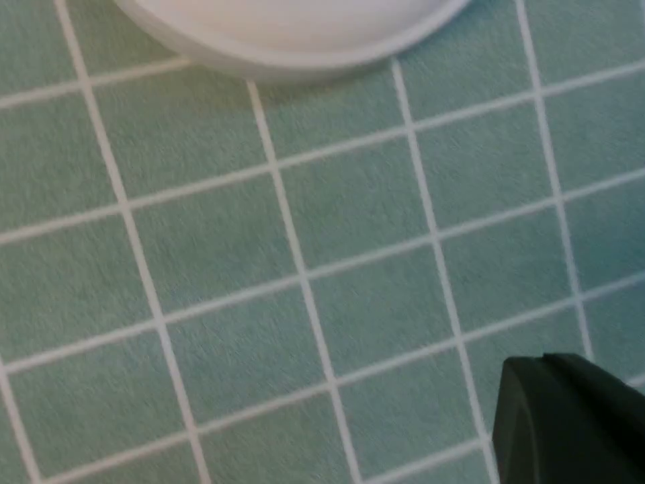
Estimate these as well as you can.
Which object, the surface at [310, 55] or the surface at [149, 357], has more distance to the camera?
the surface at [149, 357]

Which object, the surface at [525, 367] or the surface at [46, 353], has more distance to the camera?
the surface at [46, 353]

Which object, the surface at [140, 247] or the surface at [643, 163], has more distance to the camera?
the surface at [643, 163]

